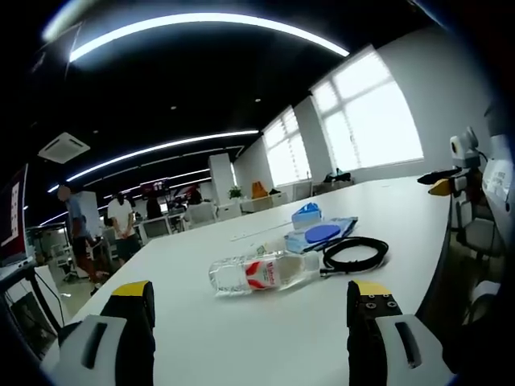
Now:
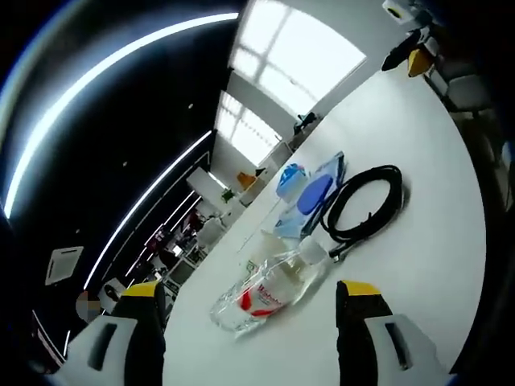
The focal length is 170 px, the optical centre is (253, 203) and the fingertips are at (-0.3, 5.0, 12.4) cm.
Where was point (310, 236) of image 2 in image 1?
[316, 251]
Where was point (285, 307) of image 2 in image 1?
[271, 289]
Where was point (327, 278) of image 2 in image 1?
[310, 284]
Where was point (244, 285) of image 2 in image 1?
[255, 258]
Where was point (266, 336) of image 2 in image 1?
[248, 305]
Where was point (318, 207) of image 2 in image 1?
[321, 242]
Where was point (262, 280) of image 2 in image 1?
[274, 259]
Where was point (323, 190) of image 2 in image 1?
[330, 234]
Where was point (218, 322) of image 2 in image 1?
[212, 277]
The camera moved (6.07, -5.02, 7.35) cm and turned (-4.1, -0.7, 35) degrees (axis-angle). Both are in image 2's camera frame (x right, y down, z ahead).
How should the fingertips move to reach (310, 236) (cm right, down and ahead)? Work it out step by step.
In image 1: (316, 251)
Lens distortion: small
Without the rotation = (316, 251) rotated by (4.1, 0.7, -35) degrees = (330, 194)
Shift in y = 194 - 236 = -42 px
Pixels from centre = 194 - 203 = -9 px
Depth = (focal length × move down - pixels from centre × move ahead) / shift = (170 × (-5.02) - (-9) × 7.35) / (-42) = (-853.4 - (-66.15)) / (-42) = -787.25 / (-42) = 18.7 cm
Right of the camera ≈ 6.6 cm
Down from the camera ≈ 3.8 cm
From the fingertips = (right, down, depth) - fingertips = (6.6, 3.8, 18.7) - (-0.3, 5.0, 12.4) = (6.9, -1.2, 6.3) cm
Would closing now pinch that exact spot? no
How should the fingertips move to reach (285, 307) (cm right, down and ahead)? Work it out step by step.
In image 1: (271, 289)
Lens distortion: too large to triangulate
Depth by eye ≈ 18.3 cm
Right of the camera ≈ 4.0 cm
Down from the camera ≈ 13.1 cm
From the fingertips = (right, down, depth) - fingertips = (4.0, 13.1, 18.3) - (-0.3, 5.0, 12.4) = (4.3, 8.1, 5.9) cm
Would closing now pinch that exact spot? no
